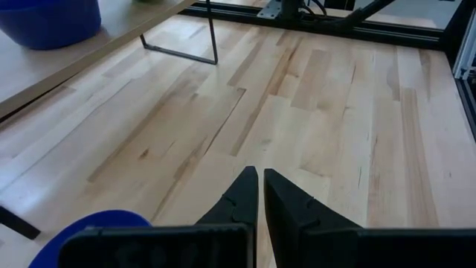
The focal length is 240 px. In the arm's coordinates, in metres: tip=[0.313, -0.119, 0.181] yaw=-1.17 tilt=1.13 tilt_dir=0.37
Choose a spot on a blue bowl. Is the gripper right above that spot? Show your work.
Blue bowl: pixel (47, 24)
Spot straight below the gripper: below the picture
Gap right in the picture ≈ -0.212 m
Gap up in the picture ≈ 0.193 m
Picture right, in the arm's axes = (cos(yaw), sin(yaw)) = (cos(-1.17), sin(-1.17)) = (0.390, -0.921)
Picture up, in the arm's axes = (-sin(yaw), cos(yaw)) = (0.921, 0.390)
Move = gap right × picture right + gap up × picture up = -0.212 × (0.390, -0.921) + 0.193 × (0.921, 0.390) = (0.095, 0.271) m
Target = tip + move = (0.313, -0.119) + (0.095, 0.271) = (0.408, 0.152) m
Distance to move = √(0.095² + 0.271²) = 0.287 m
Lined up (within 0.02 m)? 0.287 ≥ 0.02, so no
